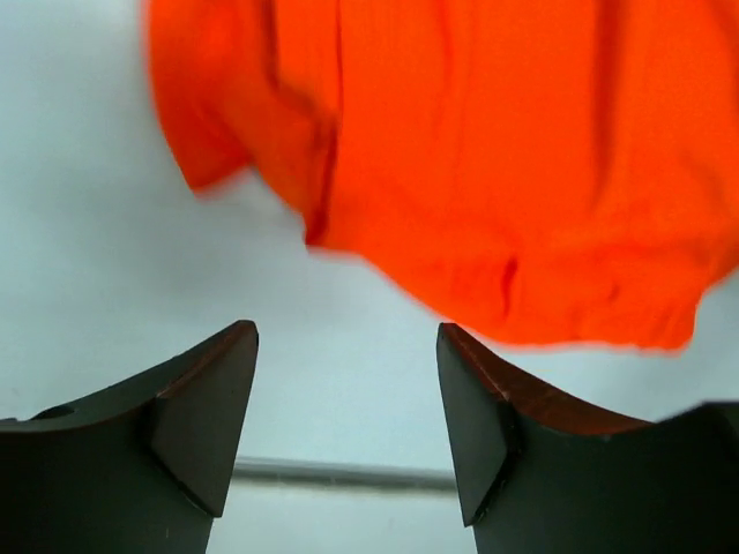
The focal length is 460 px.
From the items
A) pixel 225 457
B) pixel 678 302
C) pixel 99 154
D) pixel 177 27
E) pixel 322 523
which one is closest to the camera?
pixel 225 457

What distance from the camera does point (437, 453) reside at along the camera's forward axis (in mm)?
425

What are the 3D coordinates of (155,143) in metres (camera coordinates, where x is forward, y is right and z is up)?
(0.214, -0.098, 0.065)

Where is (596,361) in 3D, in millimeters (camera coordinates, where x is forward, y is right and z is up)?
(400, 210, -72)

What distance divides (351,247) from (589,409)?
18.1 centimetres

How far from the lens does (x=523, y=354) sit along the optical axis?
0.36 m

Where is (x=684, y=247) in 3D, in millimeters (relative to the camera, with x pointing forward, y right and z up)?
(317, 229, 24)

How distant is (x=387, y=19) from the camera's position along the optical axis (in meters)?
0.20

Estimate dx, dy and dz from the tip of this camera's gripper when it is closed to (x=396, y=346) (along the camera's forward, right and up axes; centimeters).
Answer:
(18.0, 3.1, -3.1)

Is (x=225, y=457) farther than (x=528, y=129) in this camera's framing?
No

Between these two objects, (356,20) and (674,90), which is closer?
(356,20)

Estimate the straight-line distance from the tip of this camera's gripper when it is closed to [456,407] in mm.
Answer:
46

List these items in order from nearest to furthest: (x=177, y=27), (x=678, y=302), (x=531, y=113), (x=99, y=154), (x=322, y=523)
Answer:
(x=177, y=27) → (x=99, y=154) → (x=531, y=113) → (x=678, y=302) → (x=322, y=523)

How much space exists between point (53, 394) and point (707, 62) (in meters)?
0.42

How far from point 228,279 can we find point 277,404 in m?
0.12

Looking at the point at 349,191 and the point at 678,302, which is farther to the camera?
the point at 678,302

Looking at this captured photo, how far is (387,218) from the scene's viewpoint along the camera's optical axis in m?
0.24

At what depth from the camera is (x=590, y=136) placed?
24.7cm

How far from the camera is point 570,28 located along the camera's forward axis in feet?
0.71

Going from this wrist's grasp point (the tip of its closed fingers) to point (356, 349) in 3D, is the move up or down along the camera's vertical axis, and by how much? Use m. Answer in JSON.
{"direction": "down", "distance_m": 0.031}

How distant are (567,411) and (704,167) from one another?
0.28 metres

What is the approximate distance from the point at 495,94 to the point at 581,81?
0.05 m

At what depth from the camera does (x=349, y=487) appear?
0.42m

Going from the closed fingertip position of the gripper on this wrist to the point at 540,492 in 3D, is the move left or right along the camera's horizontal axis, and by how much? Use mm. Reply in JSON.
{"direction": "right", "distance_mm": 31}

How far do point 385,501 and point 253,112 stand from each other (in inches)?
15.05

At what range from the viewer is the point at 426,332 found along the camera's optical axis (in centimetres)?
32.9

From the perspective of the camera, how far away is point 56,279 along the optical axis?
0.790ft
